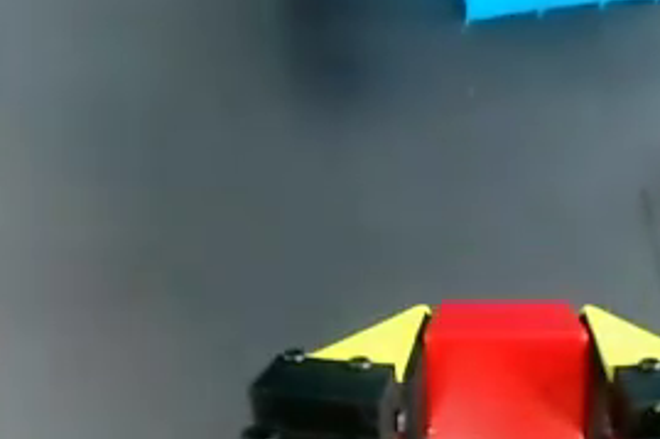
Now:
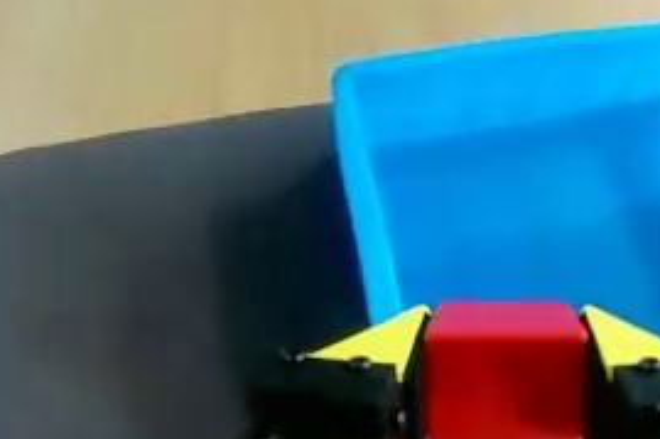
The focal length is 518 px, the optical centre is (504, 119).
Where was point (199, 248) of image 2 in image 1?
out of view
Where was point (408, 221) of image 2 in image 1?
out of view
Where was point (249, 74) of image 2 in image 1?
out of view
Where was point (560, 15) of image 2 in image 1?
out of view
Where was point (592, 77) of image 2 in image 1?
out of view
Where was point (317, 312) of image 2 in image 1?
out of view
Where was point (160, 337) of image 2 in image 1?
out of view
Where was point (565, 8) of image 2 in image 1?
out of view
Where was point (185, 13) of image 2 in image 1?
out of view
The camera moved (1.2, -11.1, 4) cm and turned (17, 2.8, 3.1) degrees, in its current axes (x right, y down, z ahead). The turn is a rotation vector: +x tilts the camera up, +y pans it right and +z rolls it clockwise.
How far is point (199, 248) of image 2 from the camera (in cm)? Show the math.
Match in image 1: out of view, so can't triangulate
Depth ~ 24.3 cm
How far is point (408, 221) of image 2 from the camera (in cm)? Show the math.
Match in image 1: out of view, so can't triangulate
Depth ~ 26.6 cm
